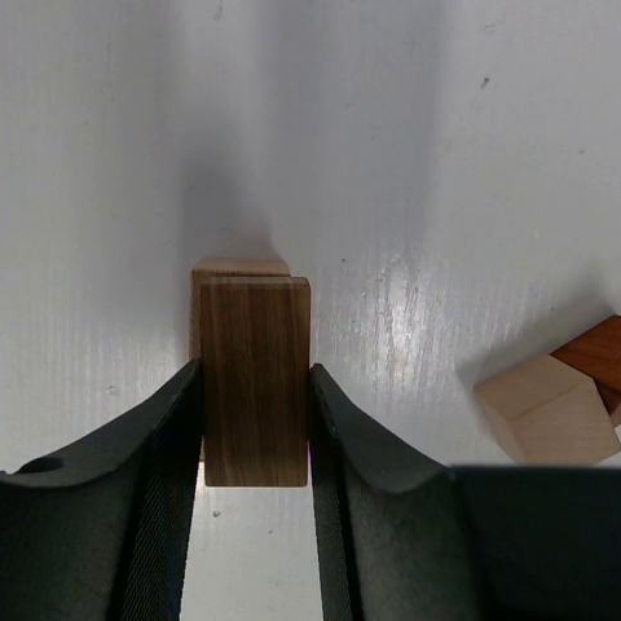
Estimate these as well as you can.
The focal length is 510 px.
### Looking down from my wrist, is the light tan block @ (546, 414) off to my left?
no

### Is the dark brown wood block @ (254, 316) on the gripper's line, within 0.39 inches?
no

